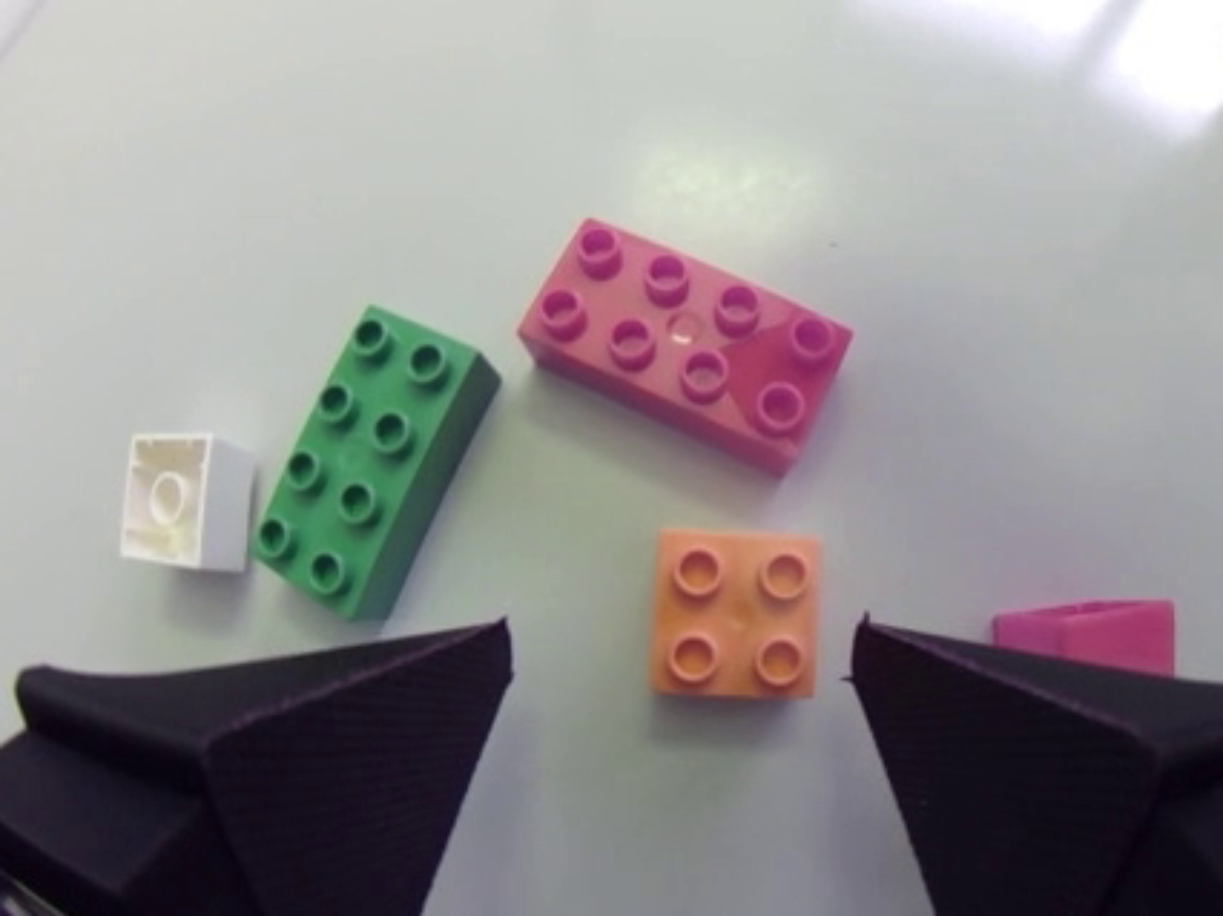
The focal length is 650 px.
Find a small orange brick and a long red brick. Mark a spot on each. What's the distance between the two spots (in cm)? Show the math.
Small orange brick: at (736, 610), depth: about 11.8 cm
Long red brick: at (684, 343), depth: about 12.9 cm
Offset in the image plane: about 5.2 cm
Depth offset = 12.9 - 11.8 = 1.1 cm
Distance = sqrt(offset in the image plane^2 + depth offset^2) = sqrt(5.2^2 + 1.1^2) = 5.3 cm
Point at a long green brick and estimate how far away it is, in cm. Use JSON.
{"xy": [377, 458], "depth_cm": 12.5}
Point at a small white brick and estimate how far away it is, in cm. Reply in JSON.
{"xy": [173, 495], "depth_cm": 12.3}
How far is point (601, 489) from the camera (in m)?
0.142
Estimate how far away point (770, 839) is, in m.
0.128
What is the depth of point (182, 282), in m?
0.156
